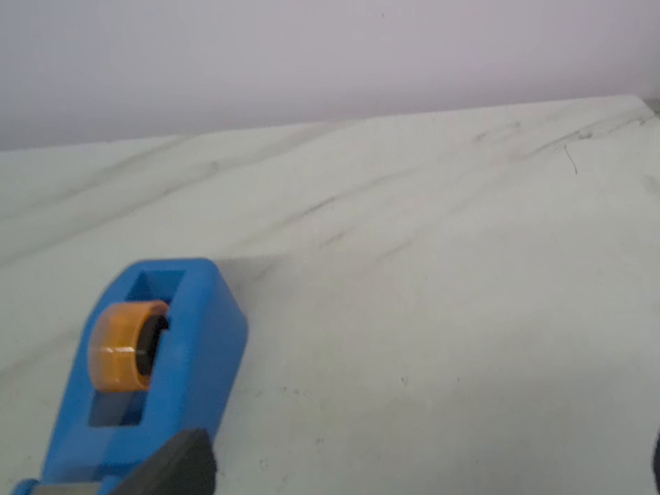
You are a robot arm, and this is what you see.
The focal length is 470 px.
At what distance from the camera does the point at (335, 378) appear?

259 mm

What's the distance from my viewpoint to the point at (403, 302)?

283 mm

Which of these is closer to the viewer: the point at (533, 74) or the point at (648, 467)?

the point at (648, 467)

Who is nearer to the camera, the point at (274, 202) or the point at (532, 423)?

the point at (532, 423)

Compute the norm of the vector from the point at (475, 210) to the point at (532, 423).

145 mm

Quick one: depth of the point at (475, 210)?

325 mm

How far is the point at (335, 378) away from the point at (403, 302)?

56 mm

